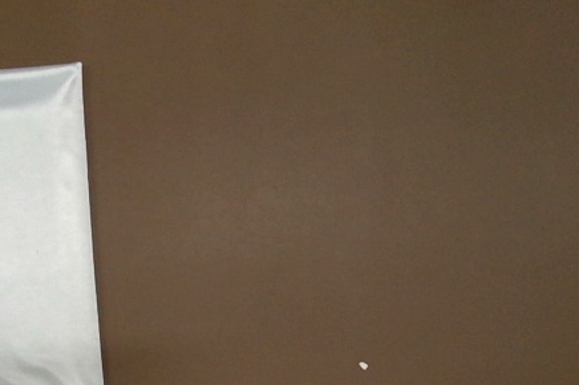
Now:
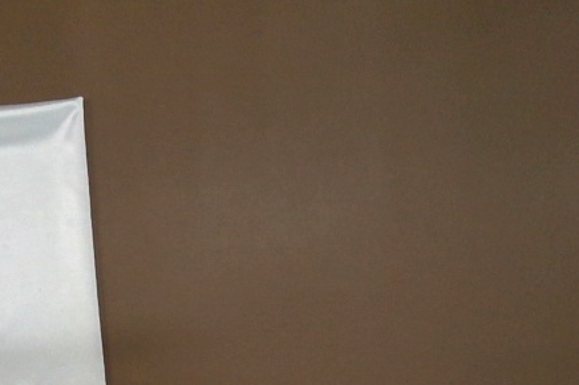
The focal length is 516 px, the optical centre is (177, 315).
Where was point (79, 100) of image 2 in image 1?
[77, 65]
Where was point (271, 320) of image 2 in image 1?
[262, 284]
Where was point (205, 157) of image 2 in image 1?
[200, 123]
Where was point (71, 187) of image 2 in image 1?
[68, 151]
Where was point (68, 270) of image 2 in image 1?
[65, 231]
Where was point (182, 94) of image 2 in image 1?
[179, 62]
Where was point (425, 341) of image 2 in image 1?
[410, 306]
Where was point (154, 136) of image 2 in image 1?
[151, 101]
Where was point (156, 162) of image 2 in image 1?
[152, 127]
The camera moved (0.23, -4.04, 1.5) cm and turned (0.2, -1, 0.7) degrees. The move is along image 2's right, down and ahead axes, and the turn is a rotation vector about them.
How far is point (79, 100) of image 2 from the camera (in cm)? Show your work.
Match in image 1: (77, 65)
Lens distortion: small
With the camera's turn undone = (77, 65) rotated by (-0.2, 1, -0.7) degrees = (83, 69)
Parallax in y = 69 − 100 = -31 px
Pixels from centre = 69 − 315 = -246 px
Depth = (focal length × move down − pixels from centre × move ahead) ÷ parallax = (516 × (-4.04) − (-246) × 1.5) ÷ (-31) = (-2084.64 − (-369)) ÷ (-31) = -1715.64 ÷ (-31) = 55.3 cm
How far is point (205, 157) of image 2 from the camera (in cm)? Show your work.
Match in image 1: (200, 123)
Lens distortion: small
With the camera's turn undone = (200, 123) rotated by (-0.2, 1, -0.7) degrees = (207, 125)
Parallax in y = 125 − 157 = -32 px
Pixels from centre = 125 − 315 = -190 px
Depth = (focal length × move down − pixels from centre × move ahead) ÷ parallax = (516 × (-4.04) − (-190) × 1.5) ÷ (-32) = (-2084.64 − (-285)) ÷ (-32) = -1799.64 ÷ (-32) = 56.2 cm
